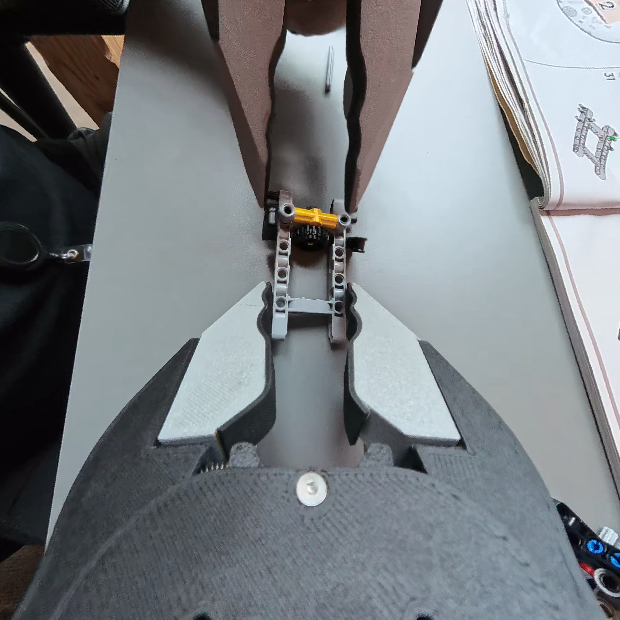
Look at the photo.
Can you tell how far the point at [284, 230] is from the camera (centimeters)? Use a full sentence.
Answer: The distance between the lens and the point at [284, 230] is 14.5 centimeters.
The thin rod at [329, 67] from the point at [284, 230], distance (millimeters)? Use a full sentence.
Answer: The distance of the thin rod at [329, 67] from the point at [284, 230] is about 146 millimeters.
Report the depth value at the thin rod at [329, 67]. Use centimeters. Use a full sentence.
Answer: Relative to the camera, the thin rod at [329, 67] sits at a depth of 19.3 centimeters.
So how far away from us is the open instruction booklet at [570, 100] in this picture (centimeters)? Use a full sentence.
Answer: The camera sees the open instruction booklet at [570, 100] at a depth of 18.0 centimeters.
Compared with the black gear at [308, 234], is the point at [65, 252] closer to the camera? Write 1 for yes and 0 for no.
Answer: 0
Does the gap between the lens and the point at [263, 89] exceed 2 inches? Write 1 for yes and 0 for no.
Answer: 1
